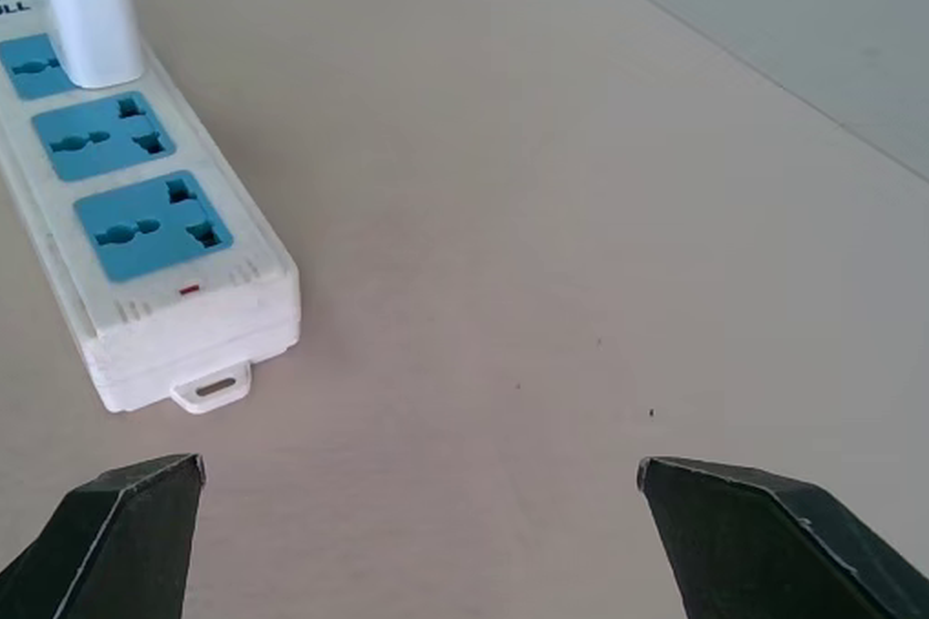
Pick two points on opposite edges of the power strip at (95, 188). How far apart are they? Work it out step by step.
Actual size ≈ 5.8 cm
Opposite edges: (24, 221), (208, 137)
Size in pixels = √((208 - 24)² + (221 - 137)²) = 202 px
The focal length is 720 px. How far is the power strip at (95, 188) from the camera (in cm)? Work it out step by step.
Depth = focal length × actual size / size in pixels = 720 × 5.8 / 202 = 20.7 cm
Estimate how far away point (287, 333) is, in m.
0.200
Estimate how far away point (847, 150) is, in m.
0.305
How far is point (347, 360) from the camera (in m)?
0.217
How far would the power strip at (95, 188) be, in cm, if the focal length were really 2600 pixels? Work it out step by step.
Depth = focal length × actual size / size in pixels = 2600 × 5.8 / 202 = 74.7 cm
